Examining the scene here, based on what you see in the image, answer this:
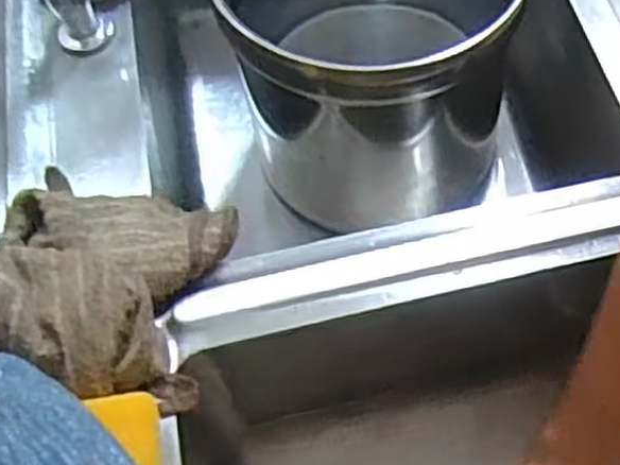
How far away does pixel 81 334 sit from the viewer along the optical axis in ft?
1.39

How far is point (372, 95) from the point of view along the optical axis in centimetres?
55.3

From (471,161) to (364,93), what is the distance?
8.53 inches

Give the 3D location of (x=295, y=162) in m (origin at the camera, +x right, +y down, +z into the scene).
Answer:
(-0.011, -0.061, 0.737)

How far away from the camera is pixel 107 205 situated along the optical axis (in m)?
0.51

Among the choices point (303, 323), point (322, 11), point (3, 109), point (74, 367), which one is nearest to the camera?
point (74, 367)

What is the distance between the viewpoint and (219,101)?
0.82 metres

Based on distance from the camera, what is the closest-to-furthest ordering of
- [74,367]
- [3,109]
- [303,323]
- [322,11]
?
[74,367] < [303,323] < [3,109] < [322,11]

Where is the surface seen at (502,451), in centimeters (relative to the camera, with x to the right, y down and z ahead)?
(14.6, 16.6, 62.1)

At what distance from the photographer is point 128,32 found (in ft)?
1.97

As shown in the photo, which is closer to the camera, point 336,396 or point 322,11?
point 336,396

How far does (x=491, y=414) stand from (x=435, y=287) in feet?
0.63

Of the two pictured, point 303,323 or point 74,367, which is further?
point 303,323

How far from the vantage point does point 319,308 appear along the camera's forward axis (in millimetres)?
475

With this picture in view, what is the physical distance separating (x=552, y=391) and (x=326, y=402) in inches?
6.78

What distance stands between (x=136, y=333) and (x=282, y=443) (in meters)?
0.20

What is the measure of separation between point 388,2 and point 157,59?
0.716ft

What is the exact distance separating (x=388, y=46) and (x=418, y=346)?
0.891 feet

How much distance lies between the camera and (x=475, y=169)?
0.74 m

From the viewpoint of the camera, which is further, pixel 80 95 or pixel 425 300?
pixel 80 95

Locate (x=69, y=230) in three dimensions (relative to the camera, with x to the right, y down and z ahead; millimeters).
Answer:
(-131, -2, 489)

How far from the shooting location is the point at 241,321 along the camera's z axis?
472 mm

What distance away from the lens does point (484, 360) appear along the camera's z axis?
0.62 metres
